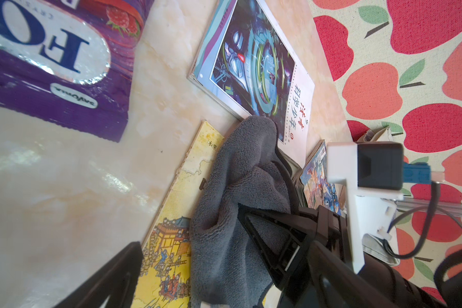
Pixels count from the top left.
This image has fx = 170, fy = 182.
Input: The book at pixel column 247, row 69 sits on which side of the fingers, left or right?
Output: Right.
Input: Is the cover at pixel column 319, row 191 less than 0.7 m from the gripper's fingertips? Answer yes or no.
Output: Yes.
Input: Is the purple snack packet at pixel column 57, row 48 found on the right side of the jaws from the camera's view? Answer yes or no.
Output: No.
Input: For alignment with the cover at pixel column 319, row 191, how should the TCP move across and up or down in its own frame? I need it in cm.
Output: To line the gripper up with the cover at pixel column 319, row 191 in its own frame, it should move 20.3 cm right and 15.1 cm down.
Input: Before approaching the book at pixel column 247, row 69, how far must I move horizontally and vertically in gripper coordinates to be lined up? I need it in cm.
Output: Aligning the claw with the book at pixel column 247, row 69 in the gripper frame takes 3.1 cm right and 7.4 cm up.
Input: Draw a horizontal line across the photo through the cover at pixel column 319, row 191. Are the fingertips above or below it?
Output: In the photo, the fingertips are below the cover at pixel column 319, row 191.
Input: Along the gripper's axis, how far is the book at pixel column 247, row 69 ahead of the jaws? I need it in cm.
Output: The book at pixel column 247, row 69 is 19.5 cm ahead.
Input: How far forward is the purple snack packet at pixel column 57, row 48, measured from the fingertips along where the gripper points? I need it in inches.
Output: Estimated 2.0 in.
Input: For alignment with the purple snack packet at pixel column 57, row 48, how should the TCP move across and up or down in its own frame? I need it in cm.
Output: Move the gripper 9.6 cm left and 9.3 cm up.
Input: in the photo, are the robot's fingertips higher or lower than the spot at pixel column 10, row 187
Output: In the photo, the robot's fingertips appear lower than the spot at pixel column 10, row 187.
